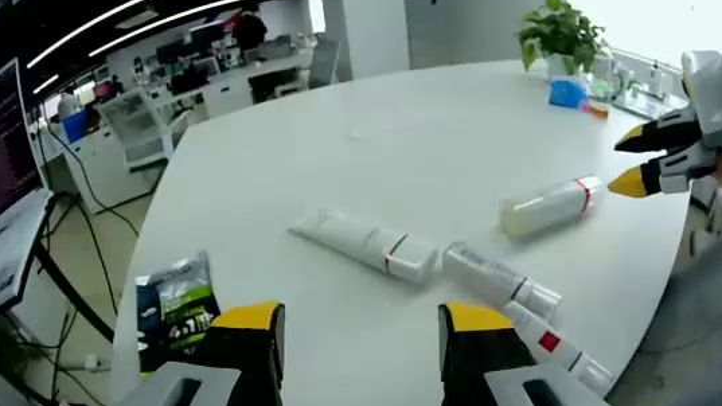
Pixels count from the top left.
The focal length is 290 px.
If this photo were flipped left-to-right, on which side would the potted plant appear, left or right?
Left
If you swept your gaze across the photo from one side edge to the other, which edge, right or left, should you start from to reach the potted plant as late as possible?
Left
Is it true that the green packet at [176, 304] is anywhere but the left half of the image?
No
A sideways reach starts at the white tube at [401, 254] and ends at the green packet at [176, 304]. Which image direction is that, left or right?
Left
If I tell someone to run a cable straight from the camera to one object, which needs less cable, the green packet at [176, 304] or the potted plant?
The green packet
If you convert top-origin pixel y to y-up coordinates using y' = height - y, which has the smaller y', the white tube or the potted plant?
The white tube
